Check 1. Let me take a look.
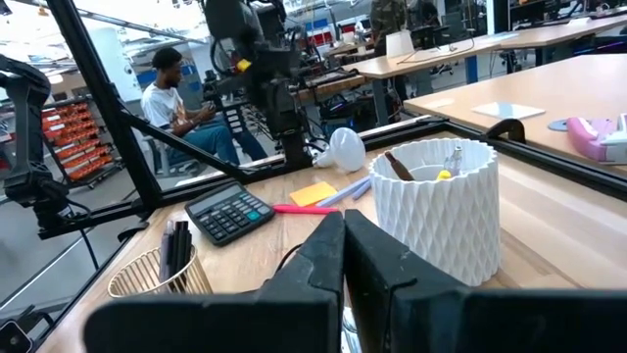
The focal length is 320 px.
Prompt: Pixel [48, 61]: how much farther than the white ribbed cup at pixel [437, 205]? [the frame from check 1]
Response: roughly 3.70 meters

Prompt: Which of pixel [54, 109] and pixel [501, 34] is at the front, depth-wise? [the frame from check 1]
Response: pixel [501, 34]

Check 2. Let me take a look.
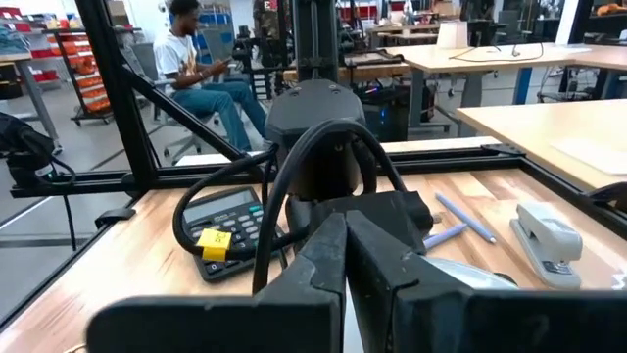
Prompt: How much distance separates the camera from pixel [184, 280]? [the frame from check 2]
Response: roughly 0.38 meters

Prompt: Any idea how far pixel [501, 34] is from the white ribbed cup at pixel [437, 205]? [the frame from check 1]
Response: roughly 3.09 meters

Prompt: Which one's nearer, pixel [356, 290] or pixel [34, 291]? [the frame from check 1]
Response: pixel [356, 290]

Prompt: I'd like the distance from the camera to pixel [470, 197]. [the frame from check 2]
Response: roughly 0.51 meters

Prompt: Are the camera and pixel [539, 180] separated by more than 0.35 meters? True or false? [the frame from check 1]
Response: true

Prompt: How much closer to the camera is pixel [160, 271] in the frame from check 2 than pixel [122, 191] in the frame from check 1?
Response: 3.06 meters

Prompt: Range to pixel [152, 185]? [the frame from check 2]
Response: roughly 0.62 meters

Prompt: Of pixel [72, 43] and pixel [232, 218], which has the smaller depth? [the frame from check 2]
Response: pixel [232, 218]

